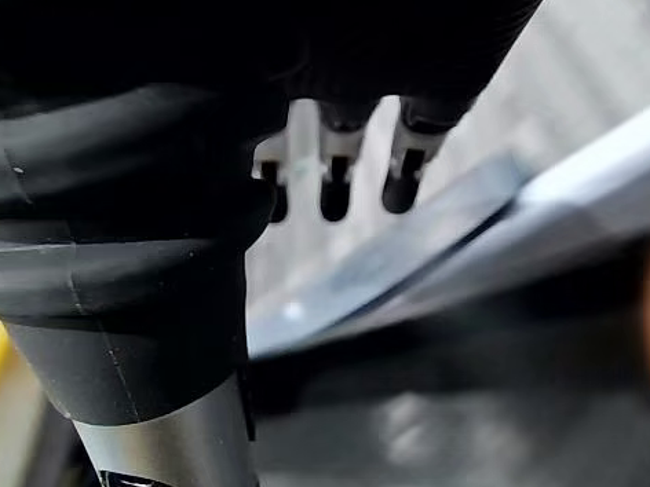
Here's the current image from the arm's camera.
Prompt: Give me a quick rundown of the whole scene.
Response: A black, ribbed, rubbery-looking part fills the left side, with a silver tapered piece below it, and a dark shape with three prongs hangs from the top. Behind them is a blurry pale striped surface crossed by a whitish diagonal strip. The lower right is mostly dark and out of focus.

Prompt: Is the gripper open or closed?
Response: Can't tell from this view, since no clear pair of gripper jaws can be made out.

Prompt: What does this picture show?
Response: It's a close-up of a black ribbed part with a silver lower section, next to three dark-tipped prongs and a blurry pale strip.

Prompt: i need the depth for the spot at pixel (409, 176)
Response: 15.2 cm

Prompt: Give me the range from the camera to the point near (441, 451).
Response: 12.8 cm

